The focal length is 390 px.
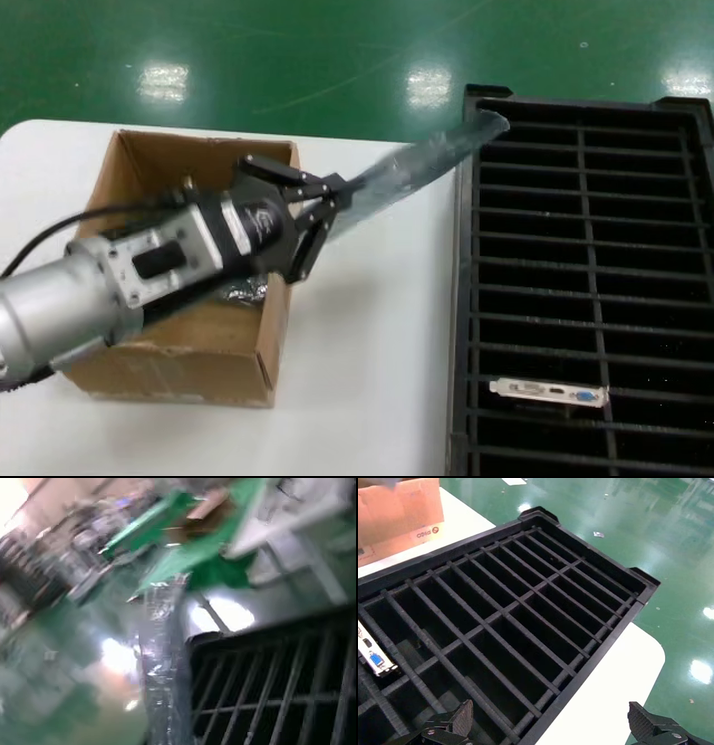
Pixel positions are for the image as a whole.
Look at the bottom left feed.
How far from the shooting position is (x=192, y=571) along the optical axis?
1.809m

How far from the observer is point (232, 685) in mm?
628

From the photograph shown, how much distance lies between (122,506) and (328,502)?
5.453 metres

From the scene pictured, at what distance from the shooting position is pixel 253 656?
0.659 metres

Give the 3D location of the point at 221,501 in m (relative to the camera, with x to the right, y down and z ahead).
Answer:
(0.228, -0.577, 2.151)

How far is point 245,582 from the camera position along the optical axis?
5.924 feet

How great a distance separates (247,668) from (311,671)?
11.5 cm

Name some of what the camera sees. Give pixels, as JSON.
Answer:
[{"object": "bag", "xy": [164, 703]}]

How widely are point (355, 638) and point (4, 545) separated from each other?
6620 mm

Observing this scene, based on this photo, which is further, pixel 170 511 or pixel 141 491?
pixel 141 491

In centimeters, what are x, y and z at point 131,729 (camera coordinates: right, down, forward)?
(-31.1, 78.4, 252.6)

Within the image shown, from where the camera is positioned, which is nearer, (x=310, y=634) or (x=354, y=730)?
(x=354, y=730)

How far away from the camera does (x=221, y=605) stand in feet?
8.872

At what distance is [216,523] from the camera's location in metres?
2.109

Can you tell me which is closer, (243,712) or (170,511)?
(243,712)

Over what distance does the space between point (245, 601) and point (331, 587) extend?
2.765 feet

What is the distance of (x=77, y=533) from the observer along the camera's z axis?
22.031ft

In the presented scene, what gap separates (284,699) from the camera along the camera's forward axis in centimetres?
52.8
